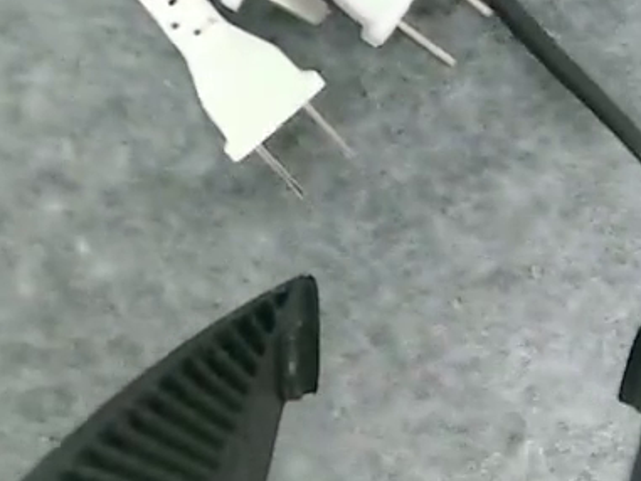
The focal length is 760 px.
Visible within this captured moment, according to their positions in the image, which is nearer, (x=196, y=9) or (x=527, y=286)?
(x=196, y=9)

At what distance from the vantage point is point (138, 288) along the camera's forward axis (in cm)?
16.7

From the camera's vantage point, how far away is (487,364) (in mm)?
175

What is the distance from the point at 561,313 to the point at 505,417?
0.090ft

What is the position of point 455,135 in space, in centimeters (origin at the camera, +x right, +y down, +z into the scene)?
(3.0, -2.3, 16.4)

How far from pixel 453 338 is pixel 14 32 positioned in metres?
0.114

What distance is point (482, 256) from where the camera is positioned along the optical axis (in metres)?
0.170

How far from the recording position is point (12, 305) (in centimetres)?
16.6

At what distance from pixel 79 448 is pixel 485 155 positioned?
10.7 cm

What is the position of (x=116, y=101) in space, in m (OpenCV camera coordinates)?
(-0.042, -0.029, 0.159)

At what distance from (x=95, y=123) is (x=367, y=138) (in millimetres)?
57

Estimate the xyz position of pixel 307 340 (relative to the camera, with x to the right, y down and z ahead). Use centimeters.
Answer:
(-0.2, 1.5, 11.7)

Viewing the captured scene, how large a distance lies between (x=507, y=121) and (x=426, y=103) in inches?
0.74

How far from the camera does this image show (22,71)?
0.157m

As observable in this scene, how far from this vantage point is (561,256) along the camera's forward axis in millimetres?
171

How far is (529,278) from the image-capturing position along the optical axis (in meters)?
0.171

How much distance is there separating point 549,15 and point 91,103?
100mm

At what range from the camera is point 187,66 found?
159 mm

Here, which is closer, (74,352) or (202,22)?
(202,22)

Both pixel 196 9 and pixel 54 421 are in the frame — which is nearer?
pixel 196 9

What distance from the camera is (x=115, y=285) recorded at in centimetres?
16.7
